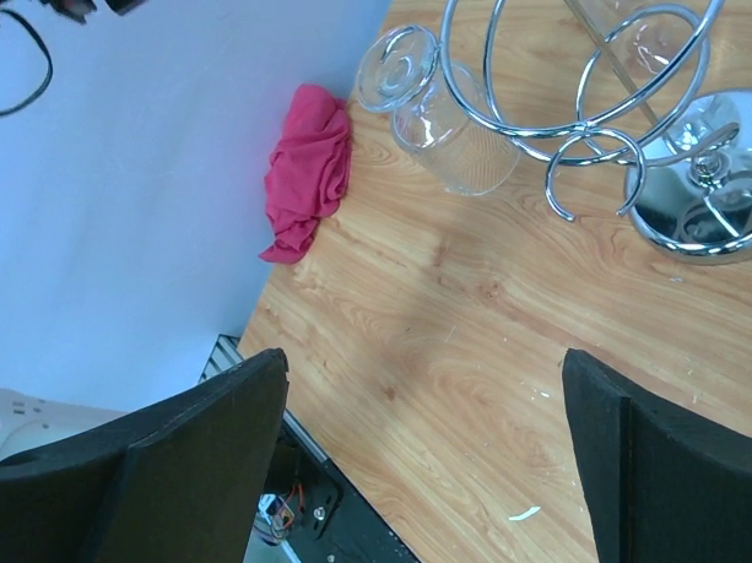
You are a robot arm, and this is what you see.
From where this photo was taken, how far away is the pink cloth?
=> 76 centimetres
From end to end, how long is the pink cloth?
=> 26 centimetres
